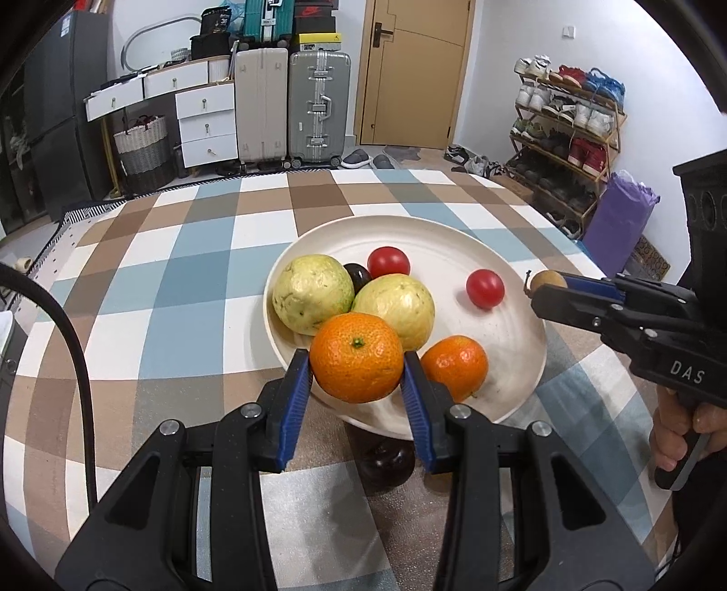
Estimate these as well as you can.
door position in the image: [409, 68]
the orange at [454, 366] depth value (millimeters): 138
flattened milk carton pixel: not visible
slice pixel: not in frame
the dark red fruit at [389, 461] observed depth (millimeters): 122
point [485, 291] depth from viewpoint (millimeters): 210
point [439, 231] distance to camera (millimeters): 257
